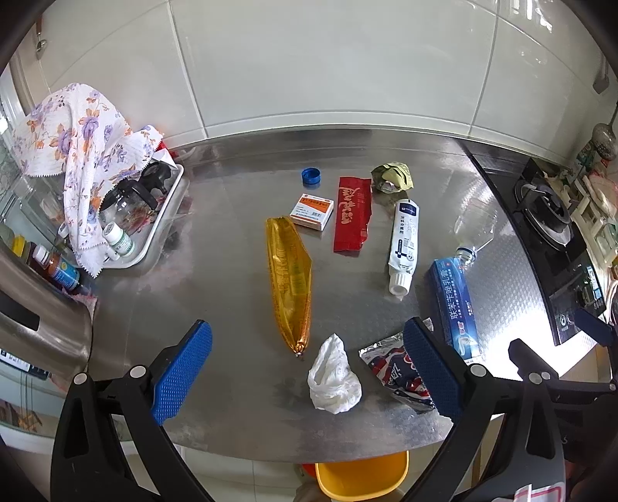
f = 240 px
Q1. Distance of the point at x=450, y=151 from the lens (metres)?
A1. 0.426 m

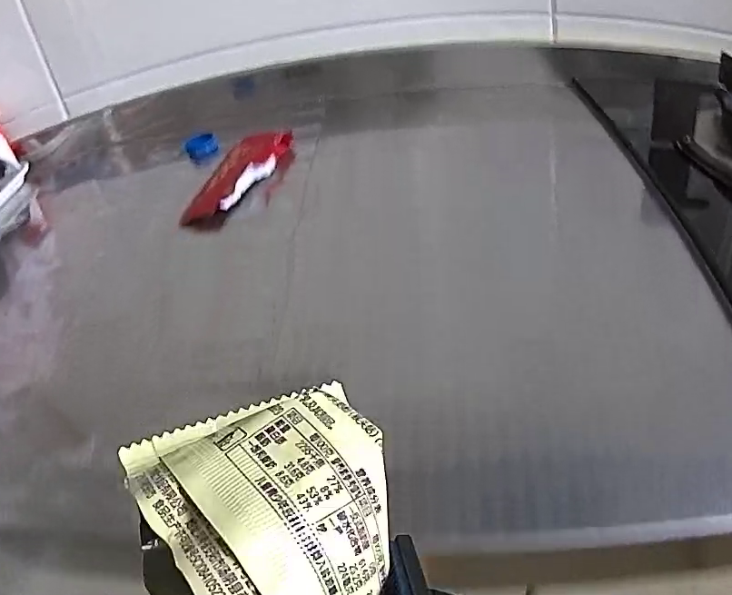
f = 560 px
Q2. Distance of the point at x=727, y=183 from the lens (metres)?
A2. 0.363 m

